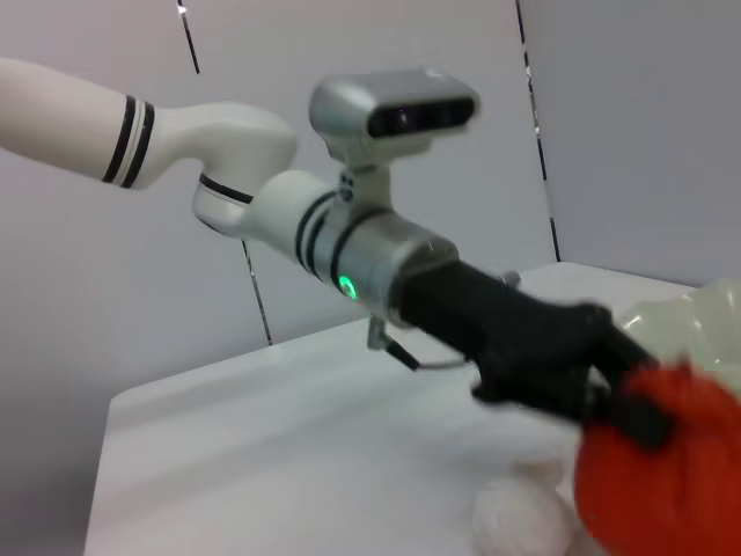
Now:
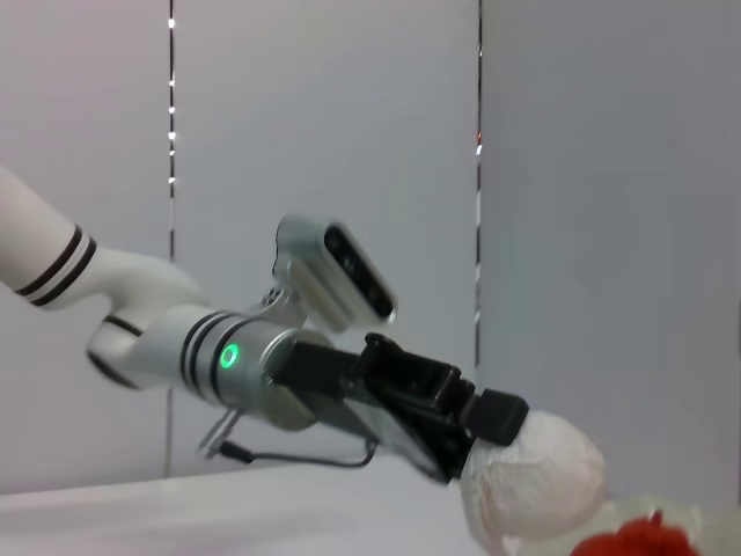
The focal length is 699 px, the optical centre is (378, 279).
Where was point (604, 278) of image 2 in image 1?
[663, 57]
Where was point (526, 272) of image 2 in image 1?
[579, 69]
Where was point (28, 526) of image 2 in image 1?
[154, 411]
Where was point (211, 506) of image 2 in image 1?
[311, 364]
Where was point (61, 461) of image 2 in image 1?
[171, 349]
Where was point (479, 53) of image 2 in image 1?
out of view
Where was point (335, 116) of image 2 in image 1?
out of view
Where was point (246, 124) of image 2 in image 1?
out of view
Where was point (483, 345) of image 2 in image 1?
[547, 157]
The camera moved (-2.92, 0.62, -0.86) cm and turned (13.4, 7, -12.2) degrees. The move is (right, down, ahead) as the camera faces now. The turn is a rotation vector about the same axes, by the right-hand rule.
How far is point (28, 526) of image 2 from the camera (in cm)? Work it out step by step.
In image 1: (154, 411)
Lens distortion: small
Corrected for the turn = (154, 411) rotated by (-13.4, -7, 12.2) degrees = (-9, 534)
Parallax in x = -9 - 28 = -37 px
Pixels from centre = -9 - 378 = -387 px
Depth = (focal length × move right - pixels from centre × move ahead) / parallax = (699 × (-2.92) - (-387) × (-0.86)) / (-37) = (-2041.08 - 332.82) / (-37) = -2373.9 / (-37) = 64.2 cm
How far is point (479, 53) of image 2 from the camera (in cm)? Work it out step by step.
In image 1: out of view, so can't triangulate
Estimated depth ≈ 94.1 cm
